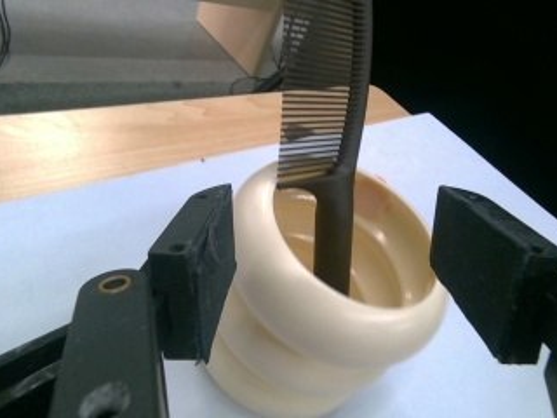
Question: In terms of distance to the camera, which is greater: the cup at (310,347) or point (105,246)? Answer in JSON.
Answer: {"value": "point (105,246)"}

Question: Tell me the depth offset from point (472,274) to point (268,37). In m, please. Answer in JSON.
Answer: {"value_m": 1.770}

Question: Point (328,195) vs point (234,61), which is nearer the lens? Answer in JSON.
Answer: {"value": "point (328,195)"}

Question: Can you tell how far point (187,314) is from the camera? In m, please. Answer in JSON.
Answer: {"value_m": 0.075}

Question: Distance of point (453,107) from the lens? In m, please. Answer in JSON.
Answer: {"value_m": 1.178}

Question: Calculate the distance from point (268,37) to the cup at (310,347). In m, please. Answer in JSON.
Answer: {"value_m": 1.939}

